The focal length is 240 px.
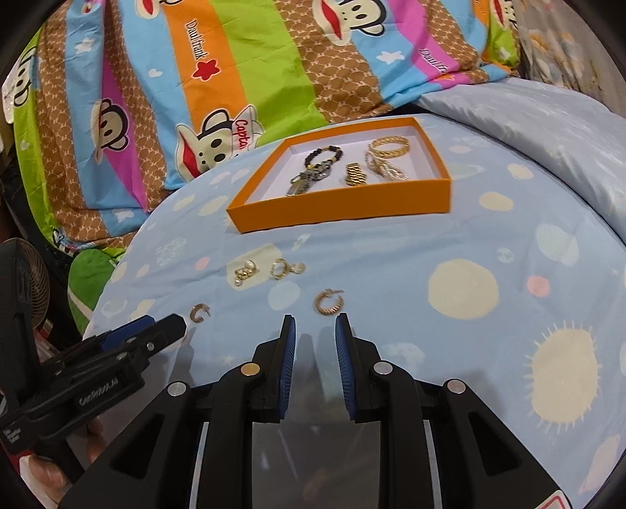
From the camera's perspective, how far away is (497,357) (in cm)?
9.4

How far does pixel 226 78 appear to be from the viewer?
402 mm

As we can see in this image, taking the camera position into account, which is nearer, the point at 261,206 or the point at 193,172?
the point at 261,206

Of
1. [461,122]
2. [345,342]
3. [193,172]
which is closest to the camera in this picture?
[345,342]

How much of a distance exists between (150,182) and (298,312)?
55.9 cm

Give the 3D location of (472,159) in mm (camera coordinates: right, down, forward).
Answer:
(185, -122, 221)

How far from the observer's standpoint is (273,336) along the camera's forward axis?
148 millimetres

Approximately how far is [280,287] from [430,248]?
0.111 meters

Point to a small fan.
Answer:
(40,286)

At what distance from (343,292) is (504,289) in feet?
0.350

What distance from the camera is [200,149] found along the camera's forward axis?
440mm

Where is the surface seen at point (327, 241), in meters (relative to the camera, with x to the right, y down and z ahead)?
(0.010, -0.018, 0.193)

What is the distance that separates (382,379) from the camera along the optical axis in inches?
2.78

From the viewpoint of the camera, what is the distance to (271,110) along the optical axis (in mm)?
438

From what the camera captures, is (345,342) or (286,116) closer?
(345,342)

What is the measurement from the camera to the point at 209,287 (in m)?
0.201

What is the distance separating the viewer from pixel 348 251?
178 mm

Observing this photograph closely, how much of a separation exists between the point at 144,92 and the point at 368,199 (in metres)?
0.646

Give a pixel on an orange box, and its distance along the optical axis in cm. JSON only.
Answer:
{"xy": [340, 206], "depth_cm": 19.5}

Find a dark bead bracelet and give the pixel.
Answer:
[325, 155]
